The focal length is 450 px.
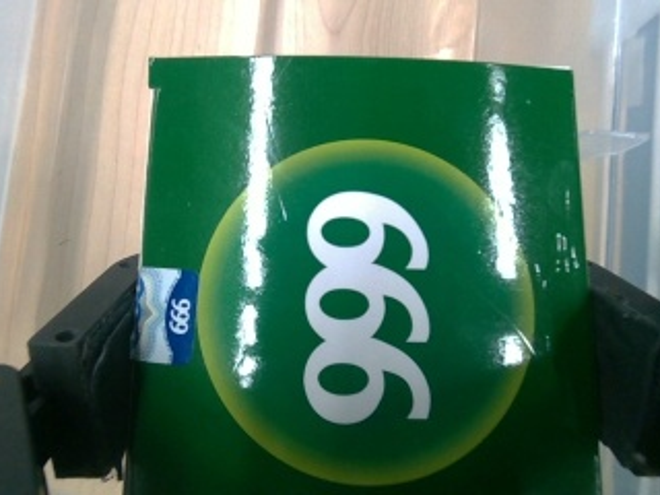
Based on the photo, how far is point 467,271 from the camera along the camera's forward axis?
7.4 centimetres

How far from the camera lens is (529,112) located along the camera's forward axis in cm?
7.7

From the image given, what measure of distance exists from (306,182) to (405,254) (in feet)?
0.07

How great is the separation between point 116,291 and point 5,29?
191mm

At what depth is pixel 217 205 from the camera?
2.86 inches

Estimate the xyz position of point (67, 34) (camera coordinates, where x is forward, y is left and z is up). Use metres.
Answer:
(0.191, 0.118, 0.096)

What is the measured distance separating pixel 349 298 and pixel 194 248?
26 mm

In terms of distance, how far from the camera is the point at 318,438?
71mm

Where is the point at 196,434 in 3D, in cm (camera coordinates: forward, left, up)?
(7.1, 2.2, -3.0)

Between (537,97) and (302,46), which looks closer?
(537,97)

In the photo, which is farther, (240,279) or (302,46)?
(302,46)

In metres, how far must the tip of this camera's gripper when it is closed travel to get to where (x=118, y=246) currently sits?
0.12

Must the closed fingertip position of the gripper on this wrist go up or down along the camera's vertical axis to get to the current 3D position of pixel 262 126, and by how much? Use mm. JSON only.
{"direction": "up", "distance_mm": 28}

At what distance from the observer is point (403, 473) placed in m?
0.07

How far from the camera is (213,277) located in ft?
0.24

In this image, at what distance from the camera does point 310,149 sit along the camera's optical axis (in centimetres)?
7.4

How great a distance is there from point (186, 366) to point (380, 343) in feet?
0.10

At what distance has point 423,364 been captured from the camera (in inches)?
2.86

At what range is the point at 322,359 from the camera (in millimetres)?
72

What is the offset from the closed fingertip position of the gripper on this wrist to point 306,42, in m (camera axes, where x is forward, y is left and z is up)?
(0.084, 0.013, 0.098)

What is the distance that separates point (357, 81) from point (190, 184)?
33mm

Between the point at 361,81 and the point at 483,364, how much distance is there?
0.164ft

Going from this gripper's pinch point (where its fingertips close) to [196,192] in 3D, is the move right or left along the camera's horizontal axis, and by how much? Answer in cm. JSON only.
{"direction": "left", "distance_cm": 2.4}

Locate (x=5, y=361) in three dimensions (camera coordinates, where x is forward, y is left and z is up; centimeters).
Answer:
(18.1, 13.8, -4.9)
